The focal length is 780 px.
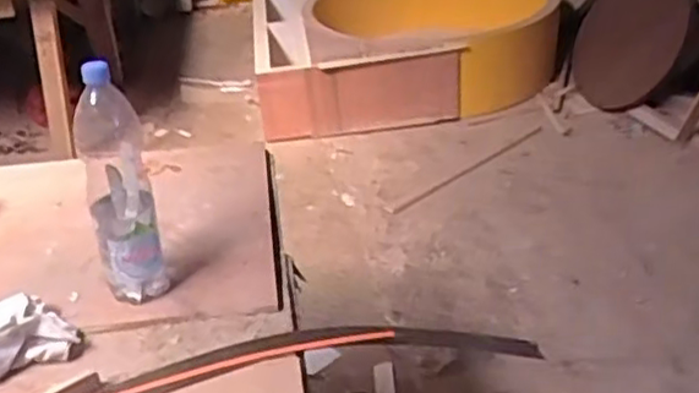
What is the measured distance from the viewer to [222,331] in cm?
103.6

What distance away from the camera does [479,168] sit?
2945 millimetres

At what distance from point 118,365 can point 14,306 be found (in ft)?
0.516

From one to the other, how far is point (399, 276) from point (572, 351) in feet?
1.880

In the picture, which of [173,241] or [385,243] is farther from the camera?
[385,243]

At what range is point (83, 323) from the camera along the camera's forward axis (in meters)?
1.046

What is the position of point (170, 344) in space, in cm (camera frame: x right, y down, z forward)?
(-23.5, 19.5, 101.9)

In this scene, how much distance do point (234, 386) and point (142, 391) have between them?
11.2 centimetres

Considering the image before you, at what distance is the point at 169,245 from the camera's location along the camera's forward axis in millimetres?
1215

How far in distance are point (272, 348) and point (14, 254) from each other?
0.493m

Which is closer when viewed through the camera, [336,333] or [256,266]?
[336,333]

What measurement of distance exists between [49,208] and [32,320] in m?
0.353

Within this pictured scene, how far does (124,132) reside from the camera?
0.996 m

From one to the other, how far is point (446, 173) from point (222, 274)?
1896mm

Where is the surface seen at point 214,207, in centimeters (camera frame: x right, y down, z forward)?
(-22.4, 1.8, 129.3)

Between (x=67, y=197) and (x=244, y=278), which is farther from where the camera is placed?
(x=67, y=197)

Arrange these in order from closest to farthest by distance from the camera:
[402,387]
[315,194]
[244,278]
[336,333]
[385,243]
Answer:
[336,333] → [244,278] → [402,387] → [385,243] → [315,194]

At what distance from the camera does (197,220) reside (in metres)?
1.257

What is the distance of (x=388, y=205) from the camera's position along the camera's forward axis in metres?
2.852

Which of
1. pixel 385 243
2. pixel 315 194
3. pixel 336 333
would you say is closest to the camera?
pixel 336 333

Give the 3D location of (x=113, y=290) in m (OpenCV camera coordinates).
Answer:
(-0.328, 0.131, 1.067)

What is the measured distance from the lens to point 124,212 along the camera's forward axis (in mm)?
1073

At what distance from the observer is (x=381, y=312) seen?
2379 millimetres
